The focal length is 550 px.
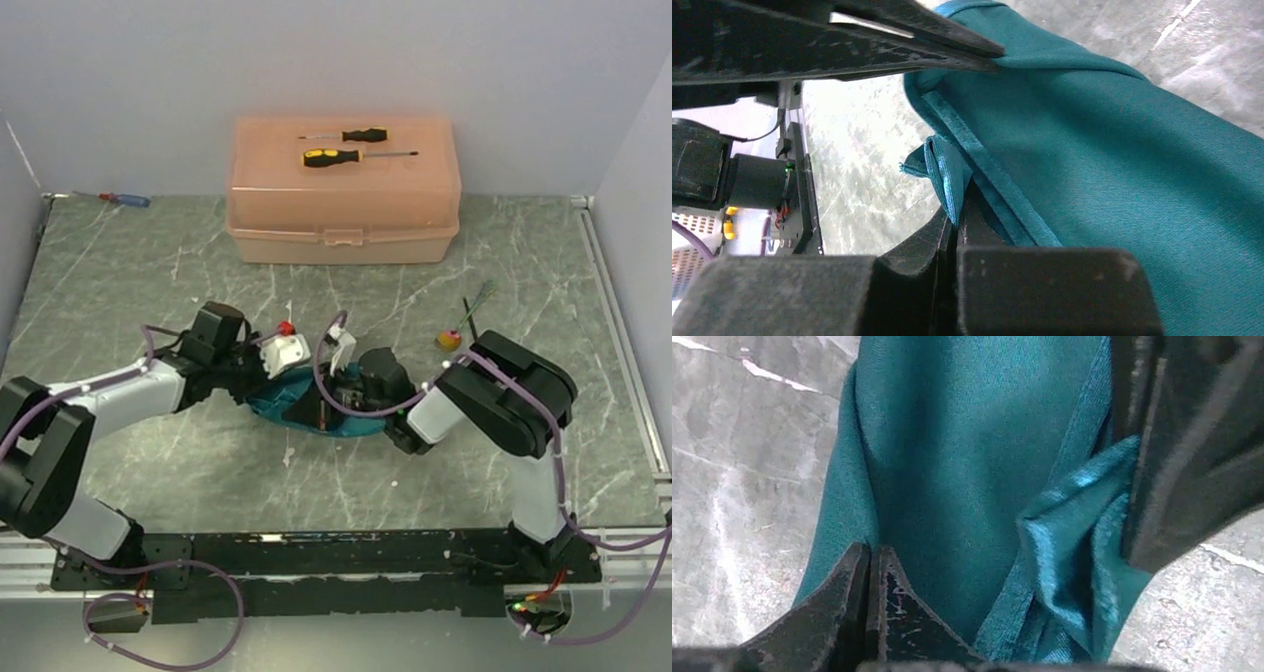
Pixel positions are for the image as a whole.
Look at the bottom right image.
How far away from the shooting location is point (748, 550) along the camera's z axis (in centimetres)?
18.1

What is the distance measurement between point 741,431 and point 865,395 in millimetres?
49

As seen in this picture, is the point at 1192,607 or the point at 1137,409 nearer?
the point at 1137,409

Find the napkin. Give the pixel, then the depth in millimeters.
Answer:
(968, 398), 161 millimeters

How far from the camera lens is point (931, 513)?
0.539ft

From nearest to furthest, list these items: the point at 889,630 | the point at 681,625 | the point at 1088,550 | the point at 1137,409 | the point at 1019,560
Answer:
the point at 889,630 → the point at 1137,409 → the point at 1088,550 → the point at 1019,560 → the point at 681,625

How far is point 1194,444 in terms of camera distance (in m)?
0.107

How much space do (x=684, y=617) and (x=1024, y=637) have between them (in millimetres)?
120

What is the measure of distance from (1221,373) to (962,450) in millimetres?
84

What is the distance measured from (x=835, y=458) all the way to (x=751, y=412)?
0.124 ft

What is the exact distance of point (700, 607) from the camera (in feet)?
0.607

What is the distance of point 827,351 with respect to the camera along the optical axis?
17.0 centimetres

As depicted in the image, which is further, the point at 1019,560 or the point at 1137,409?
the point at 1019,560

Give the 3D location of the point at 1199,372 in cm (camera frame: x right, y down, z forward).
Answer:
(3.7, -2.1, 9.2)

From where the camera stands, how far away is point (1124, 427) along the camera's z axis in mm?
124

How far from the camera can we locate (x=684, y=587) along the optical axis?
0.185 m

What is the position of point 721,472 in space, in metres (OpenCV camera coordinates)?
(-0.084, -0.011, 0.178)

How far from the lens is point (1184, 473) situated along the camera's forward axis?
116 mm
